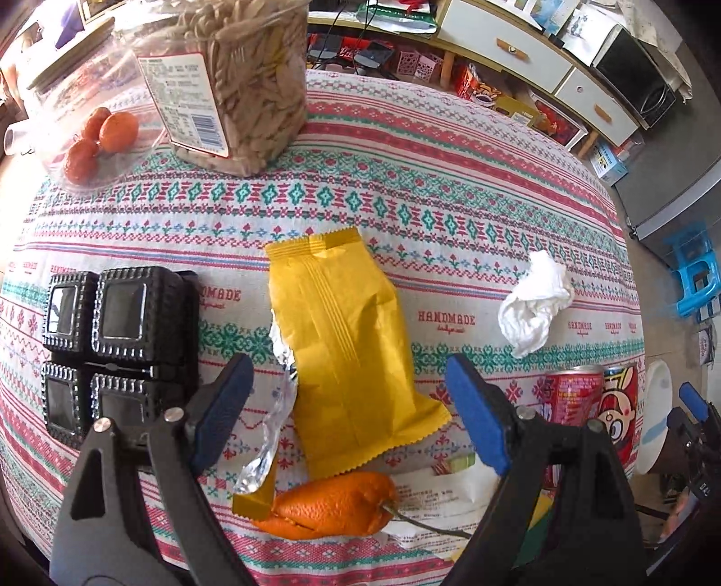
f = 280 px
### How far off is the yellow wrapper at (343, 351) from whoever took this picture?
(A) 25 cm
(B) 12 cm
B

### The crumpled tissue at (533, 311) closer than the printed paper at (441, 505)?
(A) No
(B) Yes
A

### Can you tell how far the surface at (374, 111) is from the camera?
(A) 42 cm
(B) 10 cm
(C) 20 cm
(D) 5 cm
C

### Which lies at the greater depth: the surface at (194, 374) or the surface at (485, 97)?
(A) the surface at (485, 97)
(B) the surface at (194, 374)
A

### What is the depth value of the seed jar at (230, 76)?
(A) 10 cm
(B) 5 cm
A

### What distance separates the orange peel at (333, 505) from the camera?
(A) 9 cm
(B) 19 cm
A

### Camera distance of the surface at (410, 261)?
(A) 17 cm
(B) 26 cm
A

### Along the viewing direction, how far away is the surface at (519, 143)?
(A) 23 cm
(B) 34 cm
A

